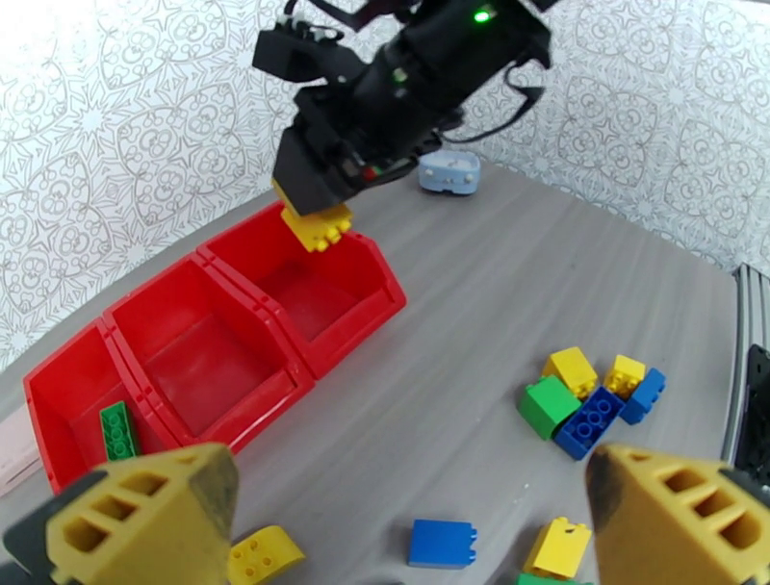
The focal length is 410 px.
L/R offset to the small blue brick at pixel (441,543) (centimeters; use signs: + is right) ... 2
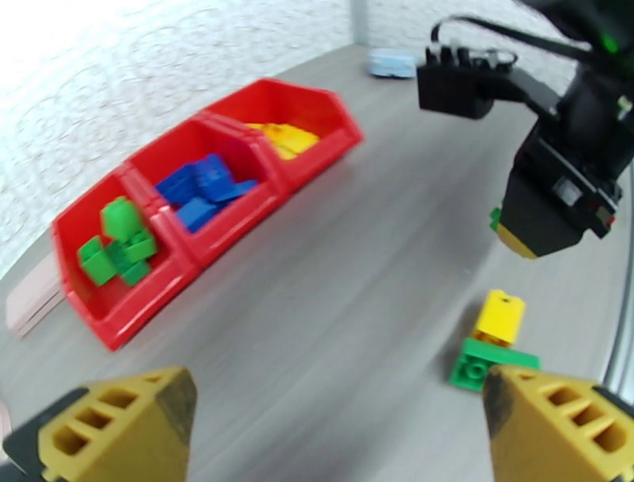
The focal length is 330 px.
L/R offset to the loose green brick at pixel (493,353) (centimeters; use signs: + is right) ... 11
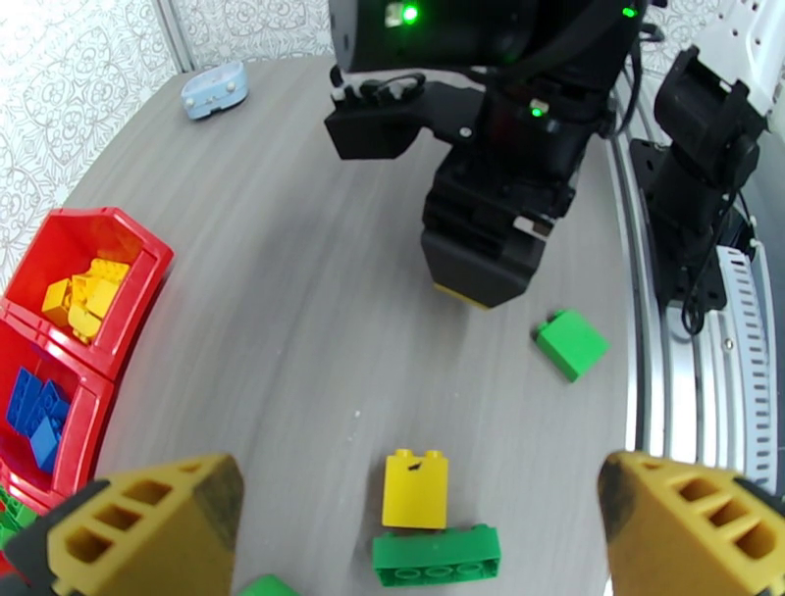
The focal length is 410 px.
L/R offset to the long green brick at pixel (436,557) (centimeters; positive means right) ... 1
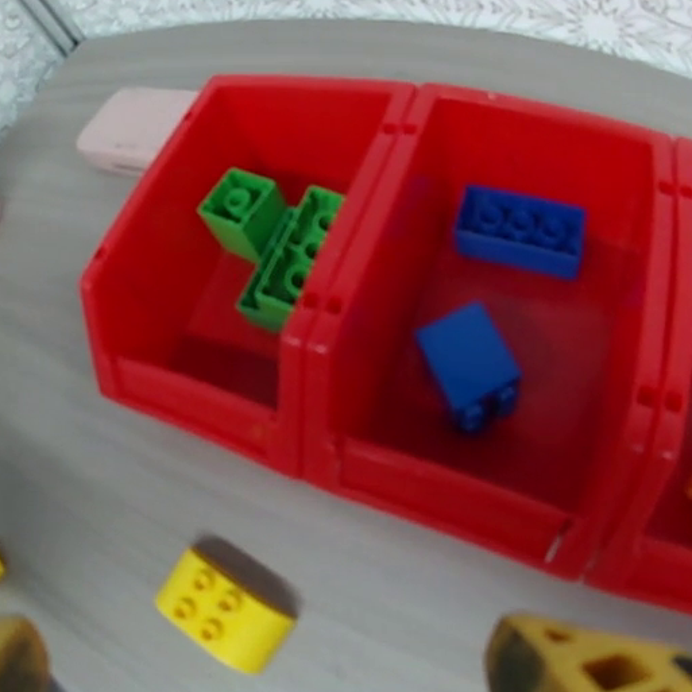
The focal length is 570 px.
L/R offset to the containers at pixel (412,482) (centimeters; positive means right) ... 5
